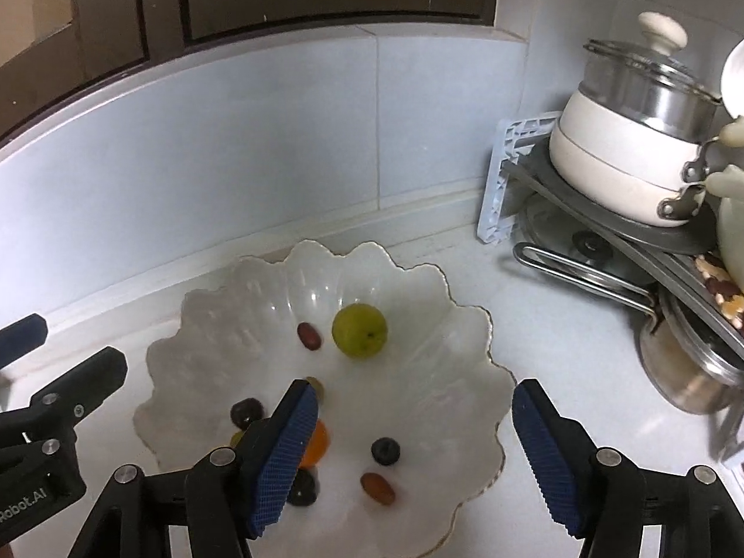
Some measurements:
- Jaw opening for the green round fruit near <360, 331>? Roughly is fine. Answer in a sentence.
- The breadth of the green round fruit near <360, 331> is about 5cm.
- Can you estimate how far the white scalloped bowl near <468, 335> is from the red date near <309, 336>? Roughly is fine. Answer in a sentence.
- The segment joining the red date near <309, 336> and the white scalloped bowl near <468, 335> has a length of 15cm.
- As seen in the photo, which lies farther from the camera: the green round fruit near <360, 331> or the blueberry near <385, 451>? Answer in a sentence.
- Between the green round fruit near <360, 331> and the blueberry near <385, 451>, the one lying at greater depth is the green round fruit.
- From the camera, how far is the red date near <309, 336>? Roughly is fine. Answer in a sentence.
- Judging by eye, the red date near <309, 336> is 32cm from the camera.
- Which object has the greater depth, the brown date near <378, 488> or the white scalloped bowl near <468, 335>? Answer in a sentence.
- In this photo, of the brown date near <378, 488> and the white scalloped bowl near <468, 335>, the more distant one is the white scalloped bowl.
